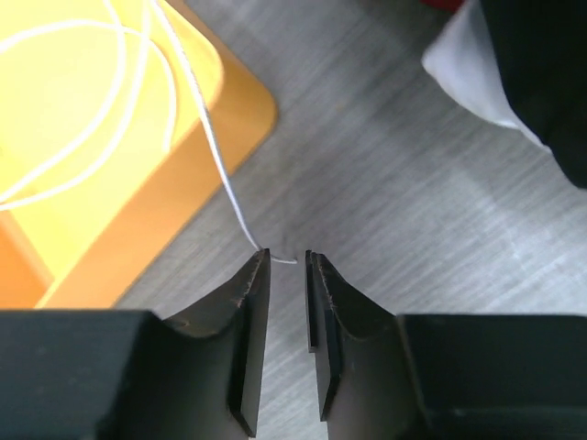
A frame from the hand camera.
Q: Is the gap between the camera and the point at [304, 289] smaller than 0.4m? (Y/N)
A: Y
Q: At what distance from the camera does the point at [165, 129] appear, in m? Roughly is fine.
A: 0.19m
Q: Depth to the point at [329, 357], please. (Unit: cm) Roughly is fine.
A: 8cm
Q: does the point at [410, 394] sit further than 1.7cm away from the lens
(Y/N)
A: Y
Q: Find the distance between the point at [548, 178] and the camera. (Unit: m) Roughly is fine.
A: 0.14m
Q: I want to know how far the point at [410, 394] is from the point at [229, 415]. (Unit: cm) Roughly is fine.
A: 5cm
